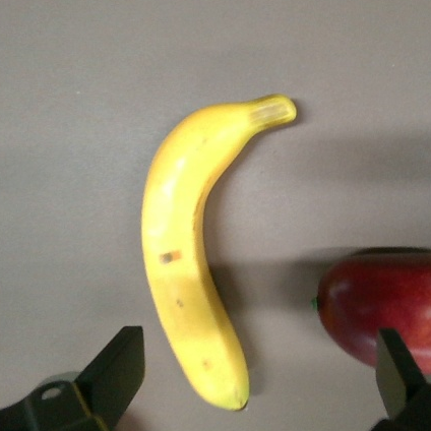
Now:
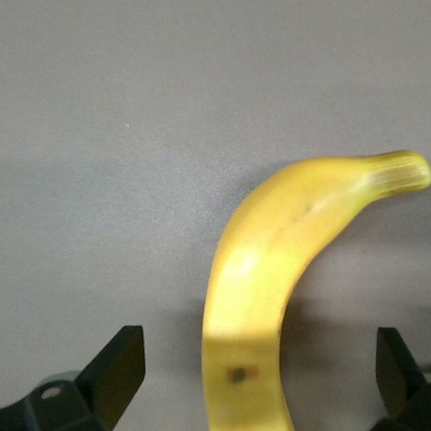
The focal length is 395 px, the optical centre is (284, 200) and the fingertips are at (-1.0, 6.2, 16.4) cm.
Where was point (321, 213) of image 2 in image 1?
[214, 144]
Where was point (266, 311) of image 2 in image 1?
[183, 214]
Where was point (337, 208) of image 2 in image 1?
[226, 140]
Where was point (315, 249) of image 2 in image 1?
[216, 170]
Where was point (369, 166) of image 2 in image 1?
[248, 107]
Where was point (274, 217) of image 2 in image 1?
[182, 149]
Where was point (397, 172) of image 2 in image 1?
[269, 110]
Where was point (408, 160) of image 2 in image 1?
[275, 100]
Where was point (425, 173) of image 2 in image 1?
[288, 109]
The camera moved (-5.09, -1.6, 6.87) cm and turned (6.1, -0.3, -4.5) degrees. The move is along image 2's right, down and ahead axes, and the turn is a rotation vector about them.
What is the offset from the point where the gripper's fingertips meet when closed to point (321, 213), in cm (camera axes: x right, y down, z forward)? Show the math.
In image 1: (214, 144)
Lens distortion: small
With the camera's turn undone = (214, 144) rotated by (-6.1, 0.3, 4.5) degrees = (220, 181)
Parallax in x = 220 − 321 = -101 px
Pixels from centre = 220 − 284 = -64 px
Depth = (focal length × move right − pixels from centre × move ahead) / parallax = (395 × (-5.09) − (-64) × 6.87) / (-101) = (-2010.55 − (-439.68)) / (-101) = -1570.87 / (-101) = 15.6 cm
Right of the camera = (x − centre x) × depth / focal length = (321 − 284) × 15.6 / 395 = 1.5 cm
Down from the camera = (y − centre y) × depth / focal length = (213 − 200) × 15.6 / 395 = 0.5 cm
Offset = (right, down, depth) − fingertips = (1.5, 0.5, 15.6) − (-1.0, 6.2, 16.4) = (2.5, -5.7, -0.8) cm
Is that point where the fingertips would close? no
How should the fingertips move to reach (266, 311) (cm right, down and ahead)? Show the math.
In image 1: (183, 214)
Lens distortion: small
With the camera's turn undone = (183, 214) rotated by (-6.1, 0.3, 4.5) degrees = (182, 248)
Parallax in x = 182 − 266 = -84 px
Pixels from centre = 182 − 284 = -102 px
Depth = (focal length × move right − pixels from centre × move ahead) / parallax = (395 × (-5.09) − (-102) × 6.87) / (-84) = (-2010.55 − (-700.74)) / (-84) = -1309.81 / (-84) = 15.6 cm
Right of the camera = (x − centre x) × depth / focal length = (266 − 284) × 15.6 / 395 = -0.7 cm
Down from the camera = (y − centre y) × depth / focal length = (311 − 200) × 15.6 / 395 = 4.4 cm
Offset = (right, down, depth) − fingertips = (-0.7, 4.4, 15.6) − (-1.0, 6.2, 16.4) = (0.3, -1.8, -0.8) cm
Is that point where the fingertips would close? no
